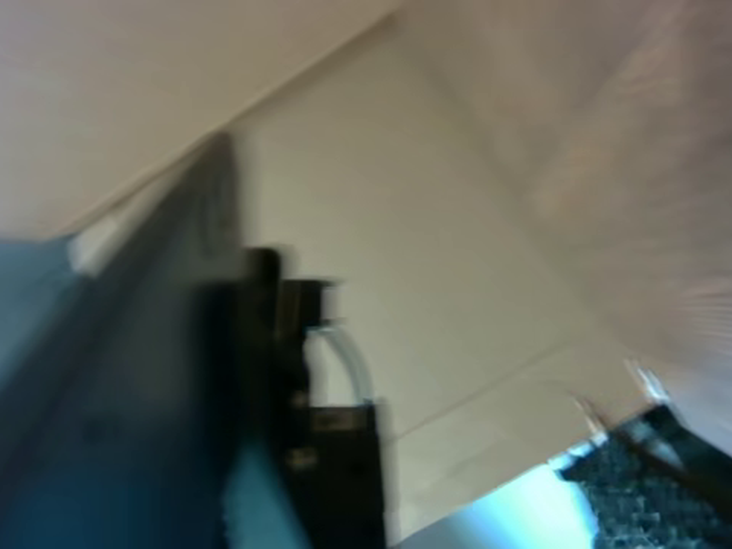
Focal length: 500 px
What's the camera's distance to the spot at pixel [714, 426] (meters)? Answer in a sentence.
That's 0.570 m.
which of the spot at pixel [354, 90] and the spot at pixel [719, 282] does the camera see from farther away
Tell me briefly.
Looks like the spot at pixel [354, 90].
How much extra depth does the spot at pixel [19, 44] have over the spot at pixel [705, 243] (meters)? Tell me briefly.
Just about 0.173 m.
What depth would a depth sensor at the camera report for the spot at pixel [639, 385] (meters)? Answer in a sentence.
I'd estimate 0.827 m.
Distance of the spot at pixel [102, 37] from the lens (meters)? Answer in a sentence.
The camera is 0.555 m from the spot at pixel [102, 37].
Kindly provide the distance between the spot at pixel [639, 385] and the spot at pixel [19, 44]. Report lengths in meters. Tell me briefly.
Estimated: 0.978 m.
How far is the spot at pixel [714, 426] located from the spot at pixel [354, 90] (meters)? Answer in a sentence.
They're about 0.730 m apart.
